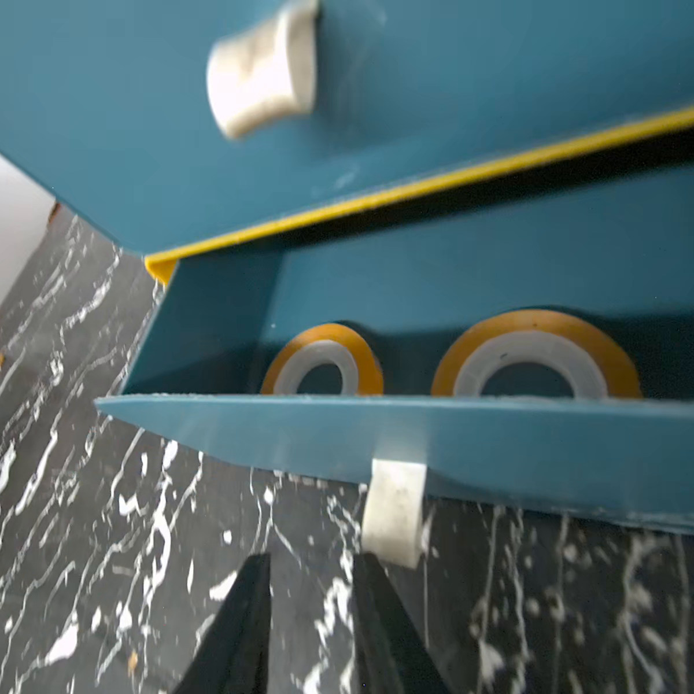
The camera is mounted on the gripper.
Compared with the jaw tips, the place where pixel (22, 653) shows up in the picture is lower.
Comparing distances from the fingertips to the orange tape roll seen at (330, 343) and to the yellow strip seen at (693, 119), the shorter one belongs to the orange tape roll.
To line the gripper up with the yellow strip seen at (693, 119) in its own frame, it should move 5.9 cm right and 9.1 cm up.
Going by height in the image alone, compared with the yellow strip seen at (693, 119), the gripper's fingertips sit lower.
